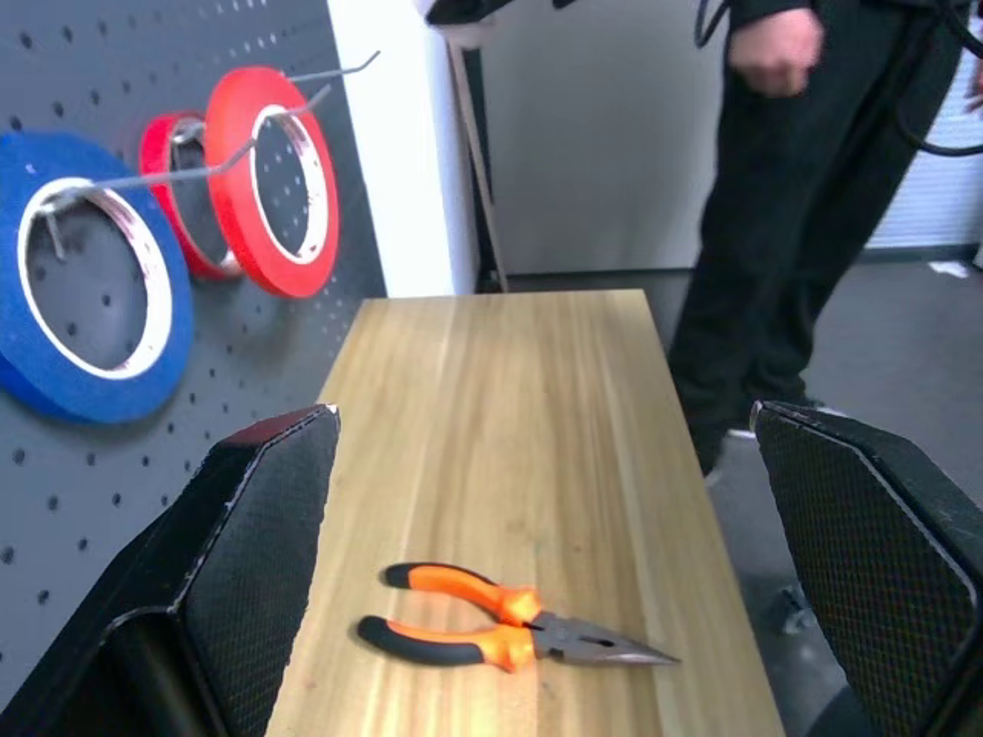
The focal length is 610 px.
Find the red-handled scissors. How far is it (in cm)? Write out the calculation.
Location: (530, 633)
Edges: (516, 669), (522, 588)
Apparent size = sqrt((522 - 516)^2 + (669 - 588)^2) = 81 px
Physical size: about 4.1 cm
Distance = focal length * physical size / apparent size = 610 * 4.1 / 81 = 30.9 cm
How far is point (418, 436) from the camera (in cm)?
43.5
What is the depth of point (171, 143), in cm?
27.9
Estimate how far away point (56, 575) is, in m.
0.225
